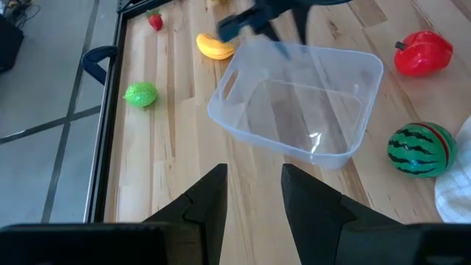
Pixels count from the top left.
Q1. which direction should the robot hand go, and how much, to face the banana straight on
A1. Left: 5.4 centimetres, up: 5.6 centimetres

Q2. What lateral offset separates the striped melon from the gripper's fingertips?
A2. Right: 18.5 centimetres

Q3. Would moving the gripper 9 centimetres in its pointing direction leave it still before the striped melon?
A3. Yes

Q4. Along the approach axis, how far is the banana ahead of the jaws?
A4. 39.0 centimetres

